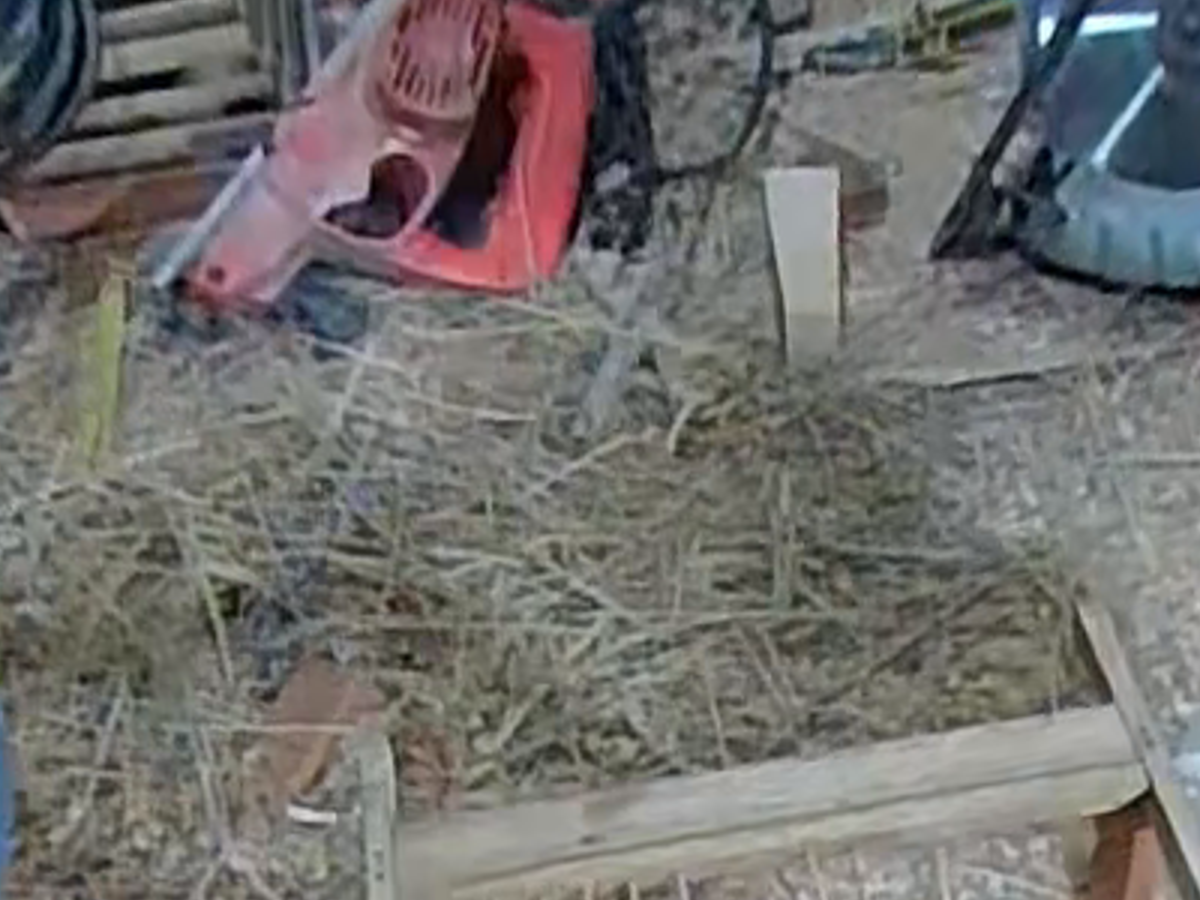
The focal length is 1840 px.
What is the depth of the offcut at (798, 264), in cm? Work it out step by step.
Edges: (800, 165), (808, 363)
True size: about 10.5 cm
Size in the image = sqrt((808 - 800)^2 + (363 - 165)^2) = 198 px
Distance = focal length * true size / size in the image = 1840 * 10.5 / 198 = 97.6 cm
